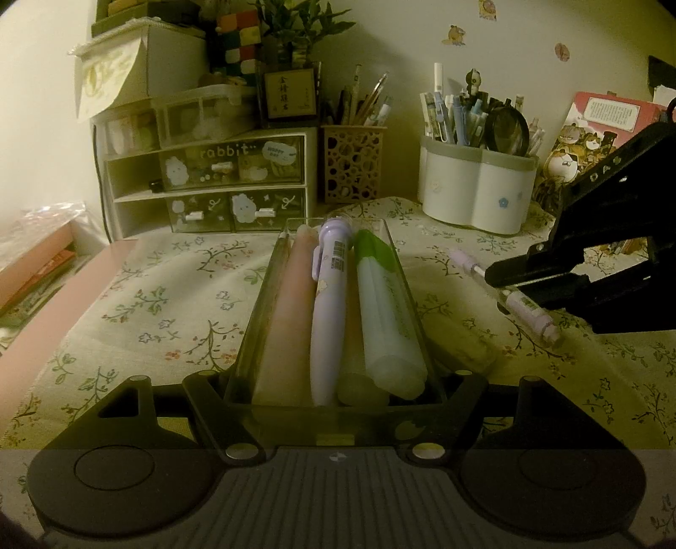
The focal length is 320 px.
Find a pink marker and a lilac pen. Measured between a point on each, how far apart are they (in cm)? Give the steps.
Pink marker: pixel (290, 308), depth ~ 12.8 cm
Lilac pen: pixel (328, 304), depth ~ 12.6 cm
Difference across the image ~ 1.6 cm
Depth difference = 12.8 - 12.6 = 0.2 cm
Straight-line distance = sqrt(difference across the image**2 + depth difference**2) = sqrt(1.6**2 + 0.2**2) = 1.6 cm
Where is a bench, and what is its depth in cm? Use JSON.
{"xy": [169, 304], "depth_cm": 20.5}
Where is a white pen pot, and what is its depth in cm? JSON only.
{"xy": [478, 190], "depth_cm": 29.9}
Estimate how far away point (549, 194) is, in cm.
37.7
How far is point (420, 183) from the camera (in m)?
0.36
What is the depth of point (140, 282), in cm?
22.4
